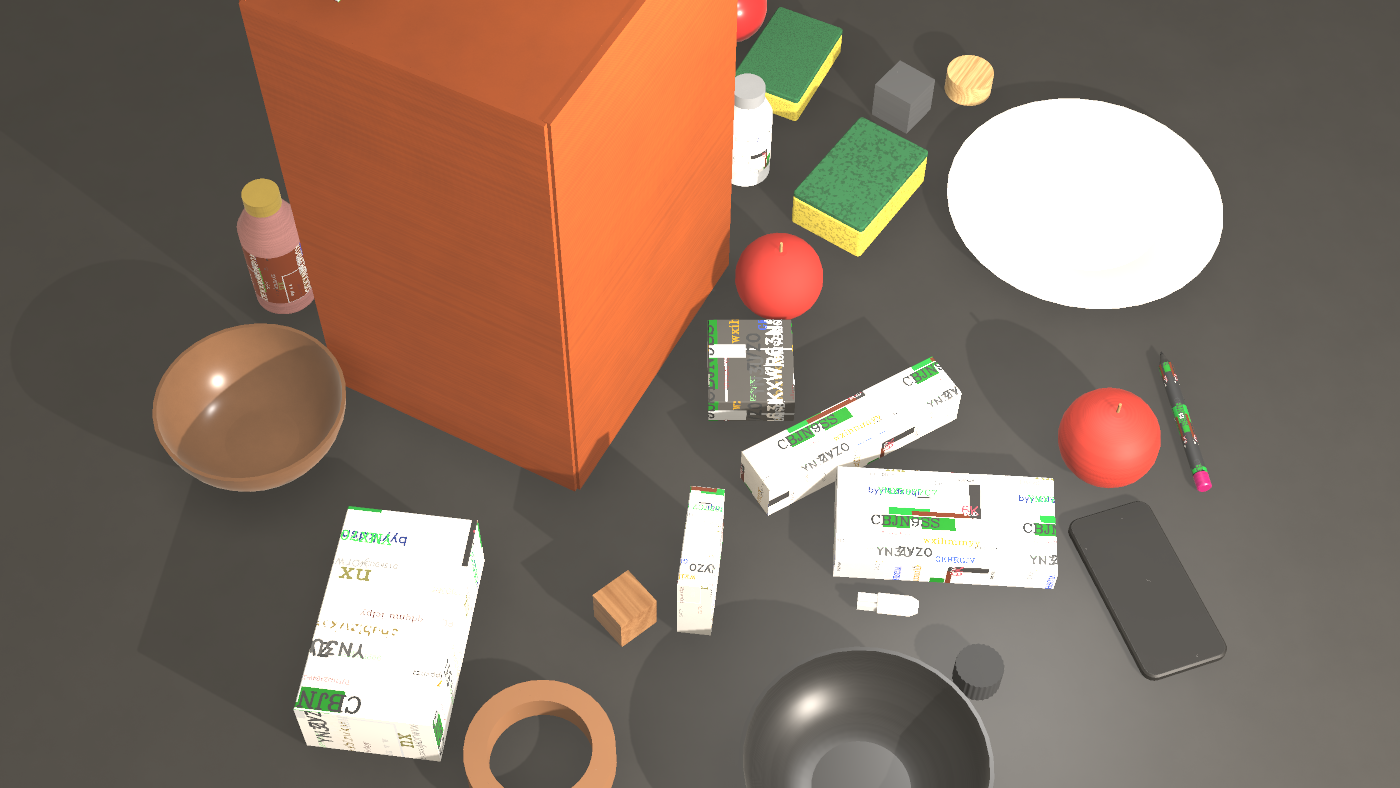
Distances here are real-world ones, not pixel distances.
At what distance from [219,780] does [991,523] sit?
608 mm

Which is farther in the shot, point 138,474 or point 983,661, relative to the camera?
point 138,474

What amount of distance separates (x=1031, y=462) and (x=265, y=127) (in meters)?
0.752

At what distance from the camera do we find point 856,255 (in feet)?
5.460

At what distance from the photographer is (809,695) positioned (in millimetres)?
1406

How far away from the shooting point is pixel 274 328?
60.85 inches

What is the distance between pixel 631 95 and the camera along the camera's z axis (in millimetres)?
1286

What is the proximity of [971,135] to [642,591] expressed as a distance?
55.6cm

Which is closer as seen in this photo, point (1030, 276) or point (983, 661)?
point (983, 661)

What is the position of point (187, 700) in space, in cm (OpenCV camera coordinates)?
(-37.9, 22.7, 142.3)

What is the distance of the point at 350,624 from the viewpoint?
4.562 ft

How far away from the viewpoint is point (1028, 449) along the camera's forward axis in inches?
61.23

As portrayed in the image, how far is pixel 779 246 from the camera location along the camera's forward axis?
1.585 m

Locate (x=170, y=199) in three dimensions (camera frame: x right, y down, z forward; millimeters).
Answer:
(-468, -172, 1697)

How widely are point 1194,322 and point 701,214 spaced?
0.437 meters

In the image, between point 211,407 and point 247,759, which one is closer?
point 247,759

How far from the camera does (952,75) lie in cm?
176.0
